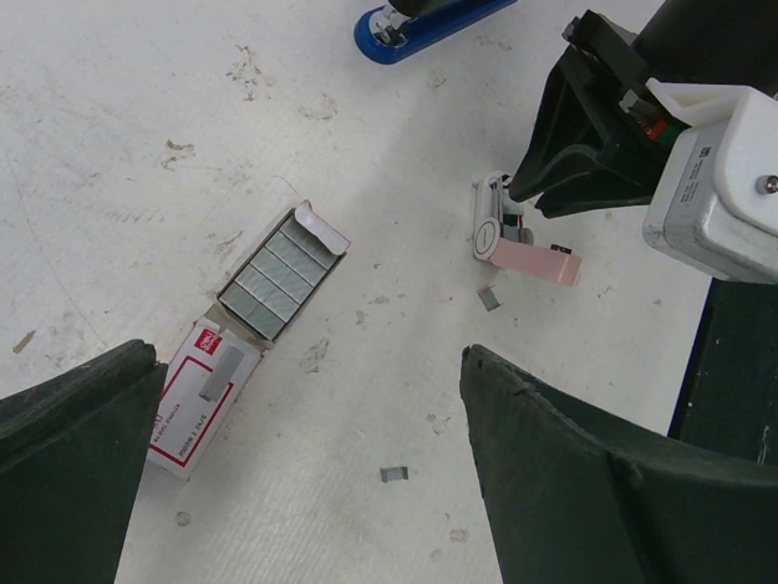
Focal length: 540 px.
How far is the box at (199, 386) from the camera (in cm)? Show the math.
True span ≈ 6.6 cm
Endpoints: (154, 462), (232, 332)
Span in pixels = √((232 − 154)² + (462 − 332)²) = 152 px
Distance from the camera = focal length × true span / span in pixels = 540 × 6.6 / 152 = 23.4 cm
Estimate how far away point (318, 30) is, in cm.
34.4
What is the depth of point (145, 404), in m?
0.136
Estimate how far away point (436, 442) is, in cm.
29.7
